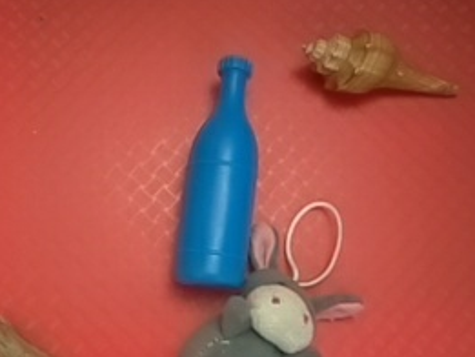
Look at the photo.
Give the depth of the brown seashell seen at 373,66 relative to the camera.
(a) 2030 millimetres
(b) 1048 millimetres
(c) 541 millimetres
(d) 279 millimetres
(d)
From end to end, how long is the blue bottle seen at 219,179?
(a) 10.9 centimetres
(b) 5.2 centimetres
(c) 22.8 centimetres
(a)
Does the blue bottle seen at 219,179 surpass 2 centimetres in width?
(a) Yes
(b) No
(a)
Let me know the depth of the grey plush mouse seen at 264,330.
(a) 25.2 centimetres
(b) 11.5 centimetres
(a)
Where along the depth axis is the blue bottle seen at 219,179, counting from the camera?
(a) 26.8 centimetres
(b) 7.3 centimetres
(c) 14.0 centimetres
(a)
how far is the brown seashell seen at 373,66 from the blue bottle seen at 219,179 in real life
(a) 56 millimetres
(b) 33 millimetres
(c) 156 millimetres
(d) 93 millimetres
(d)
